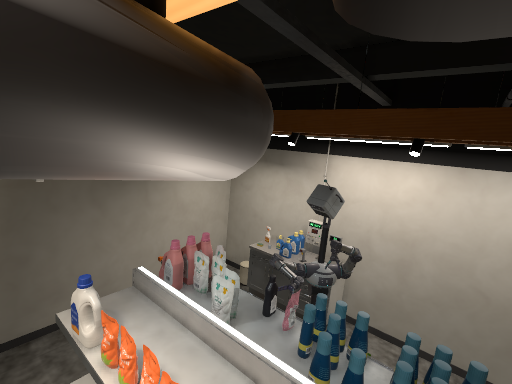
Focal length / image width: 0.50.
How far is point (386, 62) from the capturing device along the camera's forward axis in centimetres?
242.6

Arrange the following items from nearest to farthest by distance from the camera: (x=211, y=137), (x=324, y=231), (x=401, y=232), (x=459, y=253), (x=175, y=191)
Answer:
(x=211, y=137), (x=324, y=231), (x=459, y=253), (x=401, y=232), (x=175, y=191)

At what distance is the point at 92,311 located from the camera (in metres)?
1.220

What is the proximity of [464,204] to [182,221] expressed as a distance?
391.5 cm

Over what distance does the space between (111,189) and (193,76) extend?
12.652ft

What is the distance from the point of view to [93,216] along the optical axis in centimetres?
334.7

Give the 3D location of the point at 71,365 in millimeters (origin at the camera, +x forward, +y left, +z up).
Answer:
(2781, 1952, -1836)

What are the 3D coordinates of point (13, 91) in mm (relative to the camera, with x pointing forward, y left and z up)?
(58, 53, 22)

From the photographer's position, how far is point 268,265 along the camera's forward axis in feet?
13.352

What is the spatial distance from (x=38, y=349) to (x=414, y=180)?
480.0cm

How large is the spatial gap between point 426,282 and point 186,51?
3993mm

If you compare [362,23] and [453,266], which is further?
[453,266]

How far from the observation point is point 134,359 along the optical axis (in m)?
0.977

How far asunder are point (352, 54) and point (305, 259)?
270.6cm

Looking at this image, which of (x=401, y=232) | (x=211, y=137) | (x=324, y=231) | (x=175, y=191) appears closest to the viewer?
(x=211, y=137)

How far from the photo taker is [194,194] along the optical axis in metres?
4.558

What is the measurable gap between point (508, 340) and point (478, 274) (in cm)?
72.0

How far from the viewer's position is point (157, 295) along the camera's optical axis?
1542mm

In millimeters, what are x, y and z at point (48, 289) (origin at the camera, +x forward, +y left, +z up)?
(3104, 2451, -1152)

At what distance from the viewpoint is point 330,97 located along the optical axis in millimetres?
3847

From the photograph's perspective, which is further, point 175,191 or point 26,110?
point 175,191

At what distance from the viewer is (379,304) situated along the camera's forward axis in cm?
362.7

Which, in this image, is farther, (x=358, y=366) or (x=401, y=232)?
(x=401, y=232)
